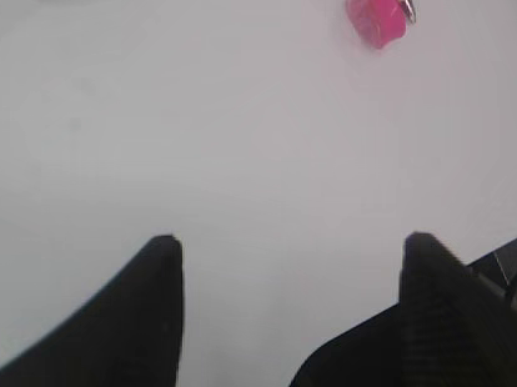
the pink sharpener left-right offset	5.1 cm right
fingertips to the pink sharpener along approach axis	25.9 cm
